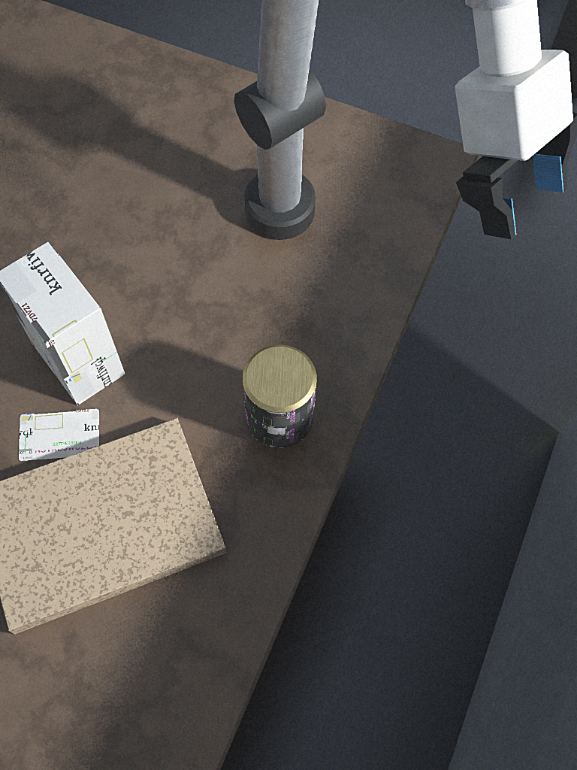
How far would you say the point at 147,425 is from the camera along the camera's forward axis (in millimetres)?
1009

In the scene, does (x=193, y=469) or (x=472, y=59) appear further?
(x=472, y=59)

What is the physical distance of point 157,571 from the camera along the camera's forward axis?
92.0 cm

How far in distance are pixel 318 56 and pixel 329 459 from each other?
144.2 centimetres

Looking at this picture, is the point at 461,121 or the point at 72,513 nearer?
the point at 461,121

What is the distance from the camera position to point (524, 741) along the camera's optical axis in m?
1.10

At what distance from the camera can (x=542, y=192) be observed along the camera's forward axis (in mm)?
2009

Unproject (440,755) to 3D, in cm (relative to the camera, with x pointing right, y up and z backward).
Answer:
(25.6, -62.2, -154.8)

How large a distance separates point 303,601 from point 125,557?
778 millimetres

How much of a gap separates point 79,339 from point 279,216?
299 mm

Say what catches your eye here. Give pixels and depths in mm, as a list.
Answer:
- box [101,525]: 939 mm

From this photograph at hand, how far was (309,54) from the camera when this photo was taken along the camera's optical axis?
0.86 m

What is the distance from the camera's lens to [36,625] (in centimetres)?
91.8

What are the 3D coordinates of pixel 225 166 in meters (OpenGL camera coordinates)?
(-0.079, 0.272, -1.149)

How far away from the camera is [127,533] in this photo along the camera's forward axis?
0.94 metres

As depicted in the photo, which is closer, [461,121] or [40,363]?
[461,121]

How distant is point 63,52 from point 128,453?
58.5cm

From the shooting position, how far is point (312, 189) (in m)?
1.10
